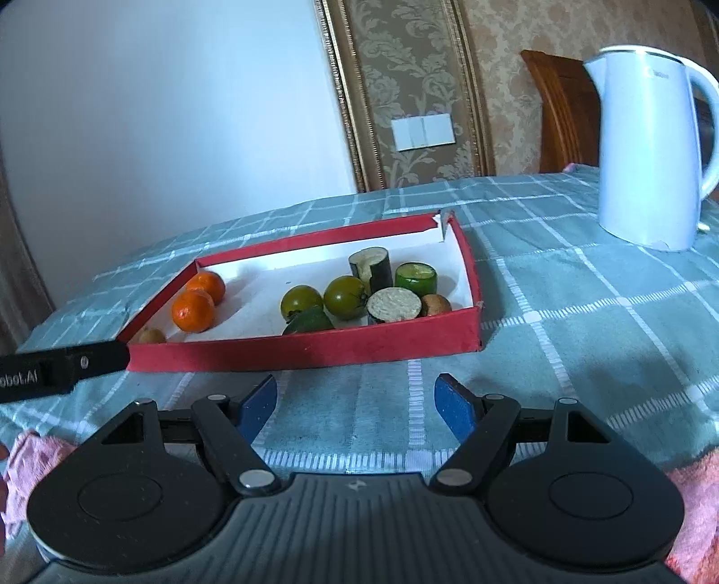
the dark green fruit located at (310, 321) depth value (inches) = 9.1
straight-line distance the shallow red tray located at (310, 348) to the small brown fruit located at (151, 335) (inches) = 6.9
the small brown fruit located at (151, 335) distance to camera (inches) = 10.8
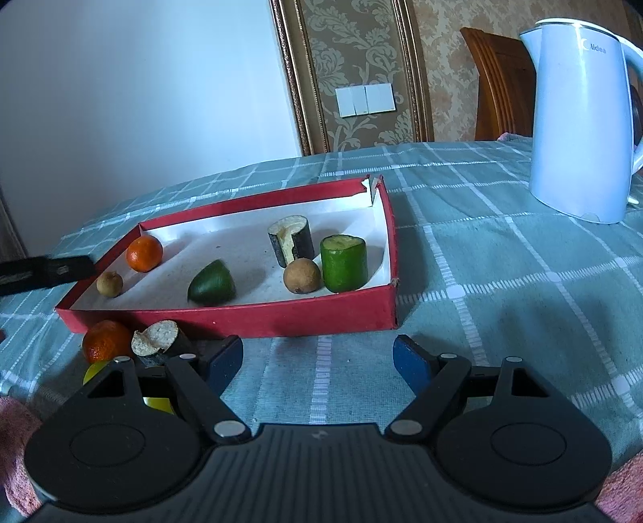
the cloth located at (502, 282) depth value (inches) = 7.6
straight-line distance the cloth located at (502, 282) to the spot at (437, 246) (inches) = 2.8
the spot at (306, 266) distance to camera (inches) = 8.5
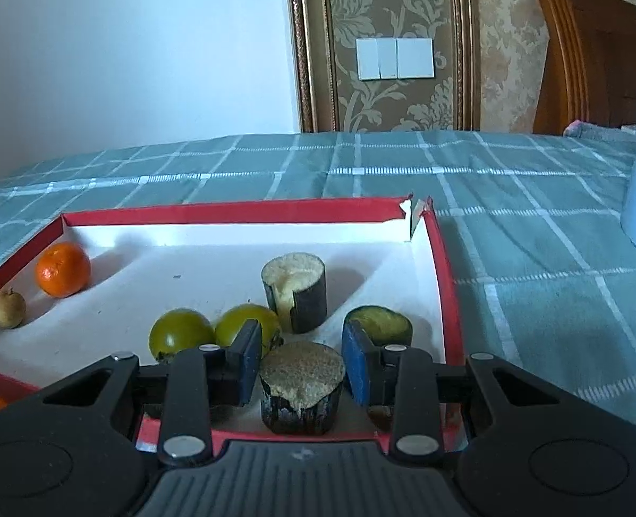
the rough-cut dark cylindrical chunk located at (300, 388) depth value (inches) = 4.9
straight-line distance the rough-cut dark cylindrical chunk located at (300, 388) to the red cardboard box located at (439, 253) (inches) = 5.5
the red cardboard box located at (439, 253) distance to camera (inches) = 9.1
